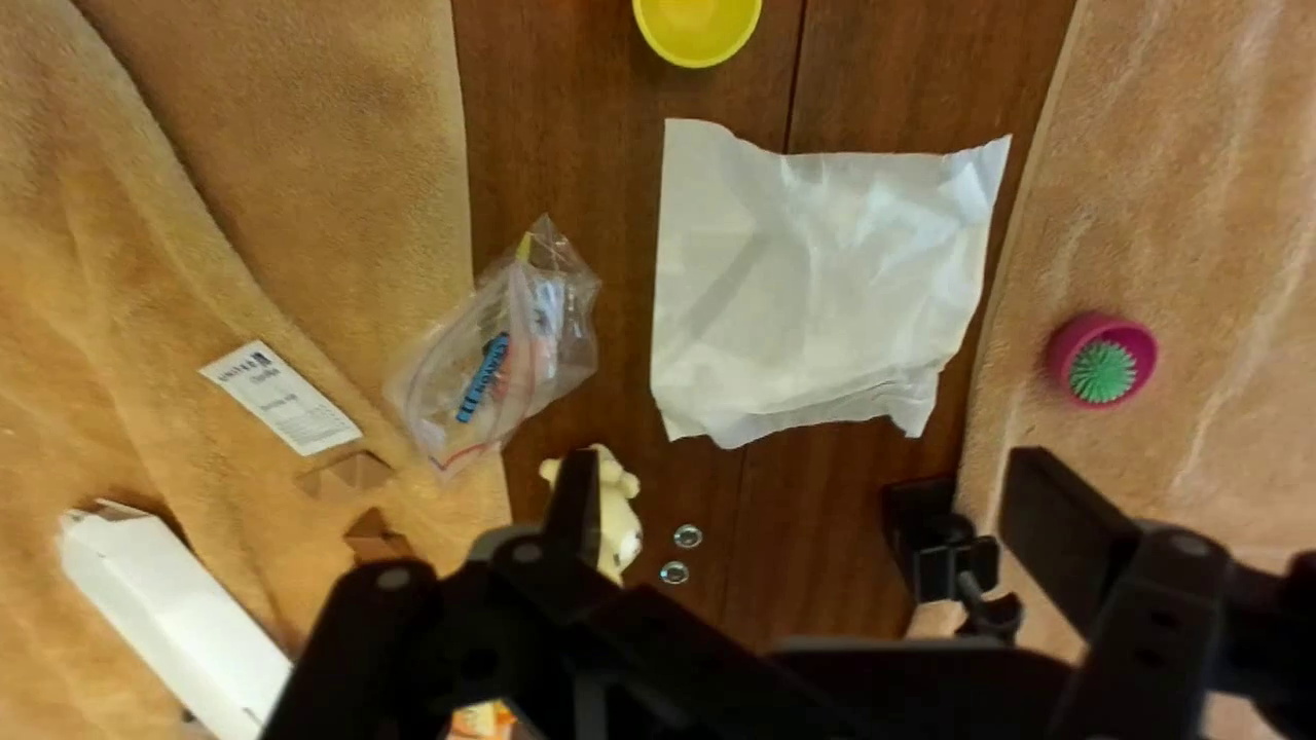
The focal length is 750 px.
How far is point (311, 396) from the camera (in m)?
0.449
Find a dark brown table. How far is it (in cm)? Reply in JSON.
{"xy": [811, 555], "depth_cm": 56.6}
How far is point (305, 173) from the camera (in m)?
0.402
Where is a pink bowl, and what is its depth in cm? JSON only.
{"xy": [1102, 361], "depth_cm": 46.0}
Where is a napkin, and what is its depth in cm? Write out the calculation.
Location: (821, 289)
Edge pixels: (655, 281), (979, 299)
Apparent size = √((979 − 655)² + (299 − 281)²) = 324 px
True size ≈ 19.4 cm
Distance = focal length × true size ÷ apparent size = 750 × 19.4 ÷ 324 = 44.9 cm
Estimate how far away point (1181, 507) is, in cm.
56.0
